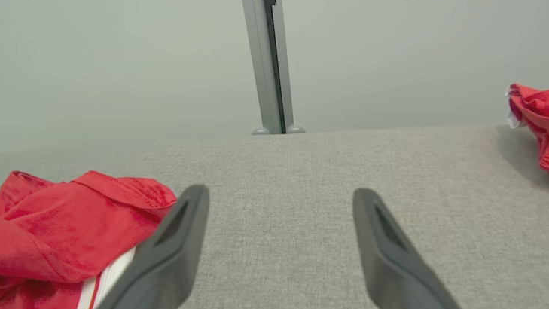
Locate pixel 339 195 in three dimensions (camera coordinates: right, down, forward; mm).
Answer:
(53, 33, 296)

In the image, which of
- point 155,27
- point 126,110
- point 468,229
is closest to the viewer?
point 468,229

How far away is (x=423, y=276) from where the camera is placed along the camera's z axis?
75mm

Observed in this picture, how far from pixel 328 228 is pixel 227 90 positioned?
19.72 inches

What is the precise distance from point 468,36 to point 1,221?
0.658 metres

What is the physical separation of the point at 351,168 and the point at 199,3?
457 millimetres

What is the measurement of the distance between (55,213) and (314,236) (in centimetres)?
17.5

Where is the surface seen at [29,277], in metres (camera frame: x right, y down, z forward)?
(-0.145, 0.073, 0.214)

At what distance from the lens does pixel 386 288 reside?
79 millimetres

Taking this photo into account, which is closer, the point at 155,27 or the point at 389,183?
the point at 389,183

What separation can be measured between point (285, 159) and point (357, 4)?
0.368m

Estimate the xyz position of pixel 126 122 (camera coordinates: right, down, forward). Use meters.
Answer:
(-0.307, -0.067, 0.781)

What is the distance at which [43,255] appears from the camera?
0.213m

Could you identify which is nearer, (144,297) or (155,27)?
(144,297)

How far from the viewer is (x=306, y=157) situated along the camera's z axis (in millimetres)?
364

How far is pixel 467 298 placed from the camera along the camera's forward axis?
19.8 centimetres

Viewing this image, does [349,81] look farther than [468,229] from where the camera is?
Yes

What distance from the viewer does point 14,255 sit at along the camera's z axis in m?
0.207

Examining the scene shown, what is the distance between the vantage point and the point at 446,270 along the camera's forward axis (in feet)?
0.711

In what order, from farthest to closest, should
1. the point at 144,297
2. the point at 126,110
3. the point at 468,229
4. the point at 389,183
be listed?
the point at 126,110 > the point at 389,183 > the point at 468,229 > the point at 144,297

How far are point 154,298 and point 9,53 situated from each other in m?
0.876

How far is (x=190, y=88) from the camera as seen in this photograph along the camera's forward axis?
2.371 feet

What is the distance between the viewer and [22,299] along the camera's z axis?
8.61 inches
